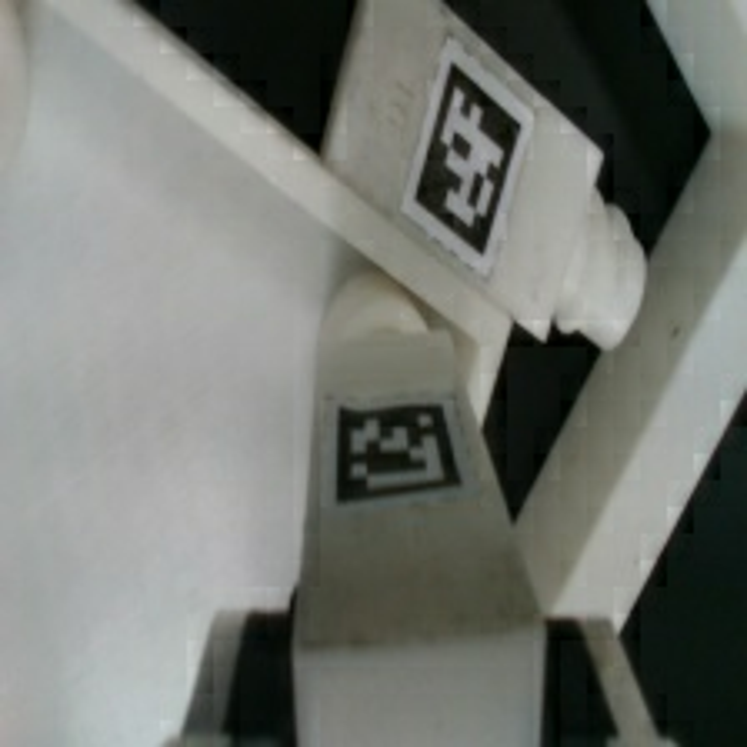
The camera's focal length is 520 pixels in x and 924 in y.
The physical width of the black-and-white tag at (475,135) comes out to 1 inch.
